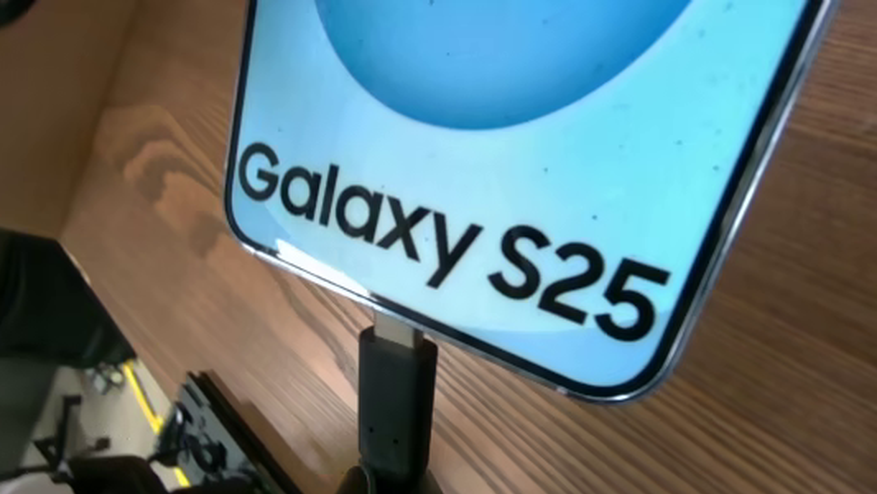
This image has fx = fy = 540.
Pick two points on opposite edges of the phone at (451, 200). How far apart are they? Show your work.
True span ≈ 7.1 cm
Opposite edges: (224, 200), (747, 200)
Apparent span = 747 - 224 = 523 px
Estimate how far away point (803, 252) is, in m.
0.235
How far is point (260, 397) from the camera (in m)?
0.447
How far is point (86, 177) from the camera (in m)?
0.690
